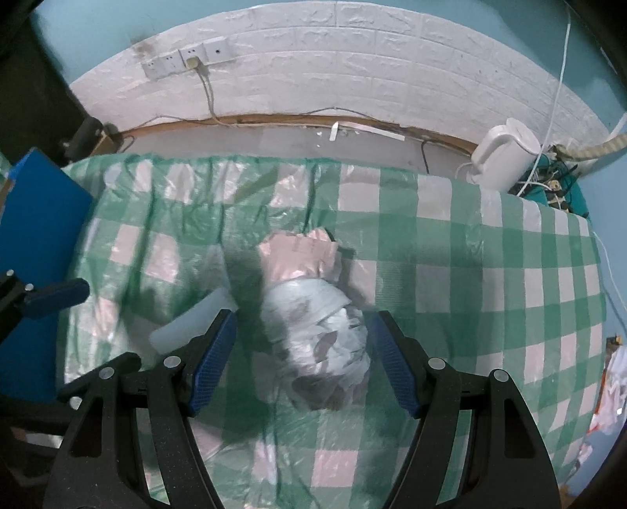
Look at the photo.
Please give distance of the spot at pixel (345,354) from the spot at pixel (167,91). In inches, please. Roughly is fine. 36in
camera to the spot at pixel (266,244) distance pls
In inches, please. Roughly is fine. 6in
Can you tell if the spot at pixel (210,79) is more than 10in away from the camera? yep
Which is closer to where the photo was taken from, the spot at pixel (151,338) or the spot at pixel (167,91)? the spot at pixel (151,338)
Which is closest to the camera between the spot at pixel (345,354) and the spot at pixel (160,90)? the spot at pixel (345,354)
